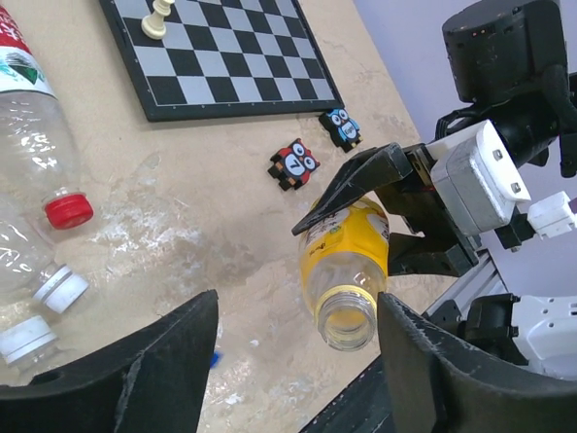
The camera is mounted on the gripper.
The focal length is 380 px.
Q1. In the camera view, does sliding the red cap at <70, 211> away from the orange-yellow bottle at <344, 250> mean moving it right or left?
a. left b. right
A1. a.

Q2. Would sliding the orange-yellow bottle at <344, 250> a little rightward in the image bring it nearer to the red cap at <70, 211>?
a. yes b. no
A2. b.

